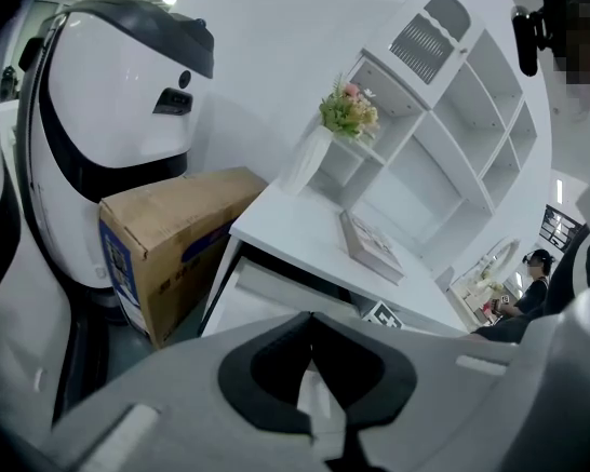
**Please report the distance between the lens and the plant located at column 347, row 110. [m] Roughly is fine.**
0.34 m.

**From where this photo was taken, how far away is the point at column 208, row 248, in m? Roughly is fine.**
0.45 m.

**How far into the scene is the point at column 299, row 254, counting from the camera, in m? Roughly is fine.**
0.27 m.

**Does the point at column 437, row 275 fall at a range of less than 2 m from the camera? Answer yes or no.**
Yes.

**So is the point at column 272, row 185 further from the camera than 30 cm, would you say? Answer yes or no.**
Yes.

